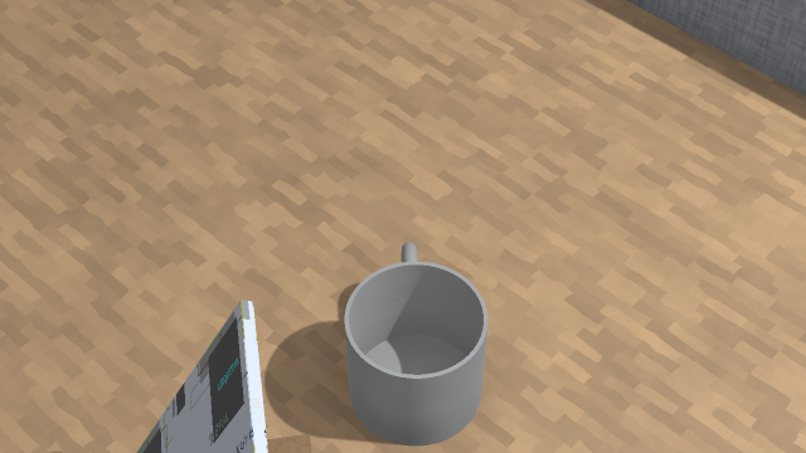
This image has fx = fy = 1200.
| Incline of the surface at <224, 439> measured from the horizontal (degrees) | 61 |
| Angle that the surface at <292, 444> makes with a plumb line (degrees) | 90 |
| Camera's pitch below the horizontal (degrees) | 50 |
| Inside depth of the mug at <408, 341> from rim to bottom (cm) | 8.0 |
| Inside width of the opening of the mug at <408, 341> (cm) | 8.6 |
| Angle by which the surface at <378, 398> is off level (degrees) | 90 |
